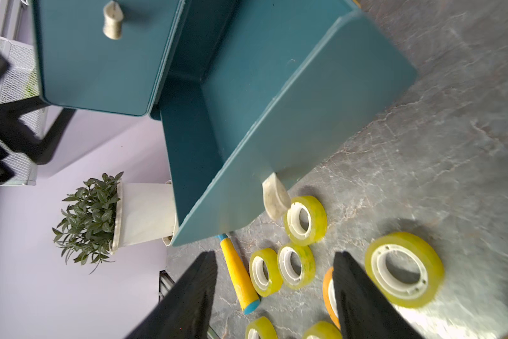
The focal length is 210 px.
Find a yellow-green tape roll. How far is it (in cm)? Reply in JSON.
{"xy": [303, 237], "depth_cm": 22.3}
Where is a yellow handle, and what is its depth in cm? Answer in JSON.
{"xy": [248, 298], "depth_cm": 28.6}
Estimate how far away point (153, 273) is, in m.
0.647
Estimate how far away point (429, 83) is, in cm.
16.2
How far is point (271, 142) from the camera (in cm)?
9.9
